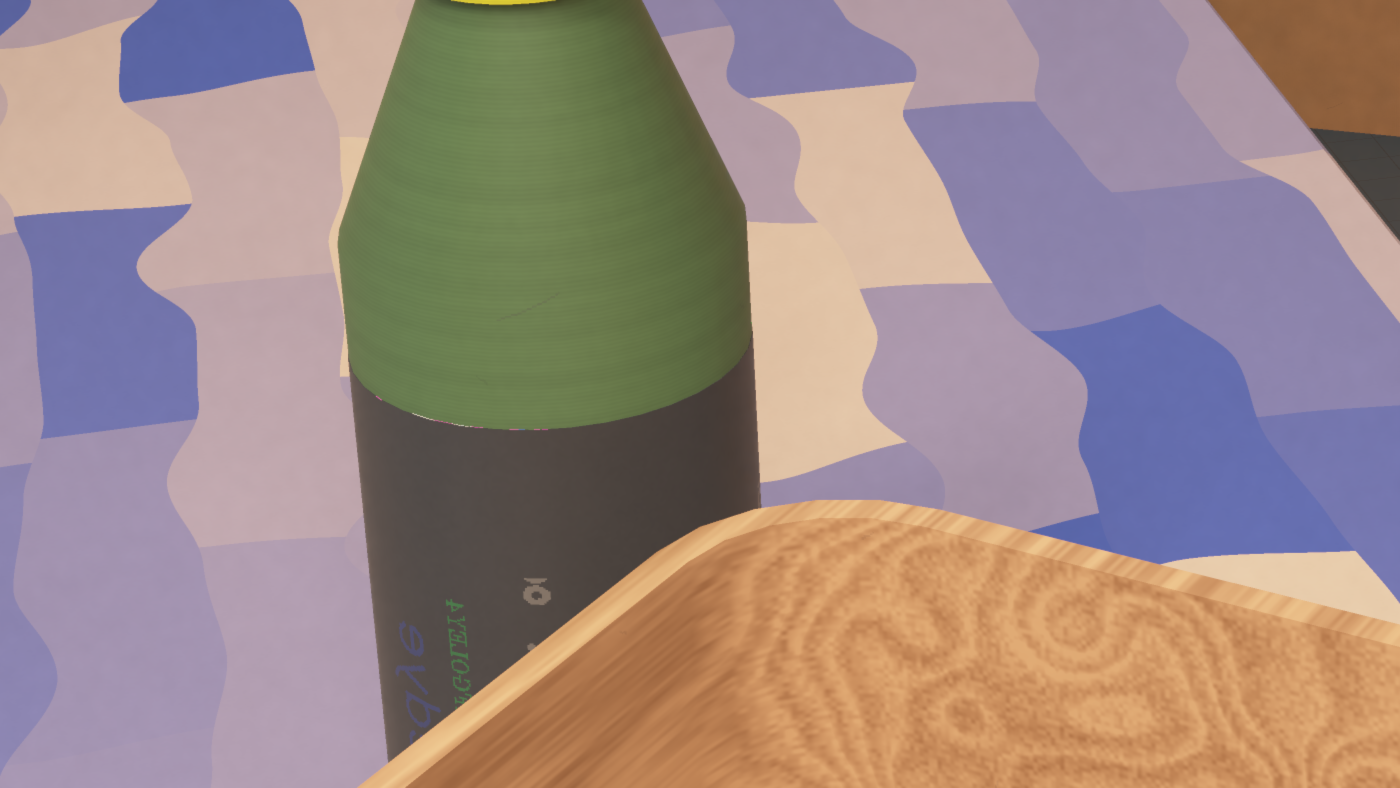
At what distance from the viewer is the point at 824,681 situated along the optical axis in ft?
1.55

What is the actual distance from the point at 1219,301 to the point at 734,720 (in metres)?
0.27

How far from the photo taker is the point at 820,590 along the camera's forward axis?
0.47 metres

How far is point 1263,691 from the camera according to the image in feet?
1.45

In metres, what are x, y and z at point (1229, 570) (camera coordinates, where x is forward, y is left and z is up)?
(0.626, -0.084, -0.028)

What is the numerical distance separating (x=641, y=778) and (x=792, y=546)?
0.03 meters

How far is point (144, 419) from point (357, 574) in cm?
7.3

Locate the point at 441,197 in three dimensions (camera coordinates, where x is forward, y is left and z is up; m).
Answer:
(0.469, 0.031, 0.023)

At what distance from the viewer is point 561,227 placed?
467mm

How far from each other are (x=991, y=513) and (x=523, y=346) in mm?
192

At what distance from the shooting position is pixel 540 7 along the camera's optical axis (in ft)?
1.52

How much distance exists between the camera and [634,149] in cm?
47.0

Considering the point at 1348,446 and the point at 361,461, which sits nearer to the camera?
the point at 361,461

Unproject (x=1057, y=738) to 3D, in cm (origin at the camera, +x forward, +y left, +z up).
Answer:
(46.1, -4.2, -4.0)

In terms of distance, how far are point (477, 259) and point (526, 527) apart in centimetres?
3.5

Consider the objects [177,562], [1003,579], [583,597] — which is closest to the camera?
[1003,579]

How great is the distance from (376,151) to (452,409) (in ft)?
0.11

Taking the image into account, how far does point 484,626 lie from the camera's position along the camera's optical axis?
1.603ft

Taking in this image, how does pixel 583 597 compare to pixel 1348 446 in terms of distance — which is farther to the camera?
pixel 1348 446

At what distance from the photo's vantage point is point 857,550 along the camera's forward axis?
0.46 m

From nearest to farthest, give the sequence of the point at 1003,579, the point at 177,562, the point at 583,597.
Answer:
1. the point at 1003,579
2. the point at 583,597
3. the point at 177,562

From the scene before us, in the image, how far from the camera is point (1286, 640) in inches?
17.21
